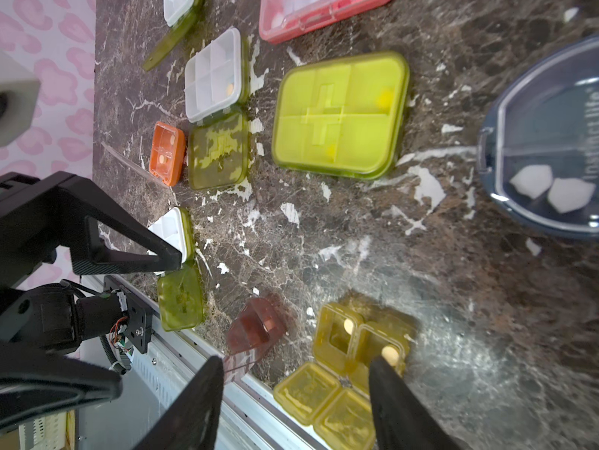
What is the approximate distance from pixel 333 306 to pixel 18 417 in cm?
15.9

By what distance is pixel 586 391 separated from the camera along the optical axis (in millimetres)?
118

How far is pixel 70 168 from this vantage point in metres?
0.596

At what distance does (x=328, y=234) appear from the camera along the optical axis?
0.197 m

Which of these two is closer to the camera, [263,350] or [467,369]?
[467,369]

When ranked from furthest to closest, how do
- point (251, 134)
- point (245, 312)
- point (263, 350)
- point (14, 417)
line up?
point (251, 134), point (245, 312), point (263, 350), point (14, 417)

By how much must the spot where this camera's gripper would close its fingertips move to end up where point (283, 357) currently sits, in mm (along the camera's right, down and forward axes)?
(-12, 60, 132)

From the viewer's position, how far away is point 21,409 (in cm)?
10.1

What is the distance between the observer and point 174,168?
0.312 meters

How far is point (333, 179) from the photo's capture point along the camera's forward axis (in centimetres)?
19.4

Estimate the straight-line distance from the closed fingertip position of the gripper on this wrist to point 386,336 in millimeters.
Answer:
79

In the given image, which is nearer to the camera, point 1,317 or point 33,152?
point 1,317

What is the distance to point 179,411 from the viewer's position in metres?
0.067

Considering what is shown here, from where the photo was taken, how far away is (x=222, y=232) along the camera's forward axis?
0.277 metres

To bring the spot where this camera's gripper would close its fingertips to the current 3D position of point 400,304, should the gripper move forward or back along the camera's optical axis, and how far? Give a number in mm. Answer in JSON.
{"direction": "forward", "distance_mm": 70}

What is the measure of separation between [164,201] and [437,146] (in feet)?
1.138

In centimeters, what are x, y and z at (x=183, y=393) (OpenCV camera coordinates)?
(-3.4, 4.6, 7.4)

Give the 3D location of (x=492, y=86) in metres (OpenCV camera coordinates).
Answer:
(0.102, -0.068, 0.135)

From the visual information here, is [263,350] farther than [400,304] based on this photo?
Yes

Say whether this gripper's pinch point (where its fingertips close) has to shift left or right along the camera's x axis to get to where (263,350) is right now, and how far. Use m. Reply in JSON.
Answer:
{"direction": "left", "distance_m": 0.027}

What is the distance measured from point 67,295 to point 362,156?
0.481 m

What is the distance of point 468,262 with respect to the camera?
0.143 meters

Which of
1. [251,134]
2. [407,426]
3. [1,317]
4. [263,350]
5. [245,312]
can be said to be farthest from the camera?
[251,134]

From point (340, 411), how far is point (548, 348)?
0.357ft

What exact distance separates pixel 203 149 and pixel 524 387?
322 mm

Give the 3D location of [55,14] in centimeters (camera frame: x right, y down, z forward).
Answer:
(-53.6, -43.0, 53.9)

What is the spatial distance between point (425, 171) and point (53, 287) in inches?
20.33
